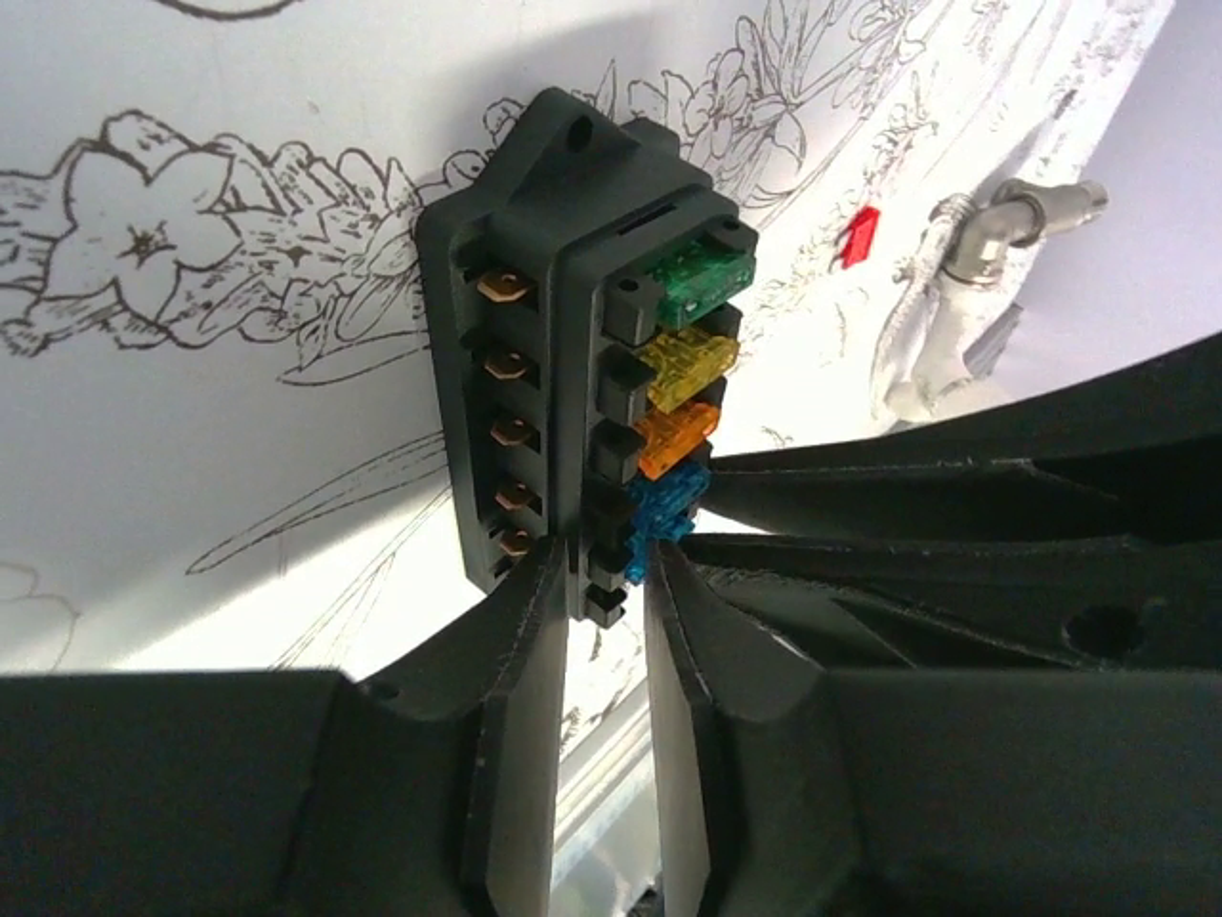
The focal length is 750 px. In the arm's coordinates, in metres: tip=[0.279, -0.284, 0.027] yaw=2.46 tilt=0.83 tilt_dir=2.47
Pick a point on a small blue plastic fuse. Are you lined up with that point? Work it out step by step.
Small blue plastic fuse: at (663, 501)
Going straight down, the gripper lands at: (580, 551)
Offset right in the image ≈ 0.013 m
Offset up in the image ≈ 0.012 m
Image right, in the arm's axes = (cos(yaw), sin(yaw)) = (cos(2.46), sin(2.46)) = (-0.777, 0.630)
Image up, in the arm's axes = (-sin(yaw), cos(yaw)) = (-0.630, -0.777)
Move = offset right × image right + offset up × image up = 0.013 × (-0.777, 0.630) + 0.012 × (-0.630, -0.777) = (-0.018, -0.001) m
Goal = tip + move = (0.279, -0.284) + (-0.018, -0.001) = (0.261, -0.285) m
Length of the move = √((-0.018)² + (-0.001)²) = 0.018 m
Lined up (within 0.02 m)? 0.018 < 0.02, so yes
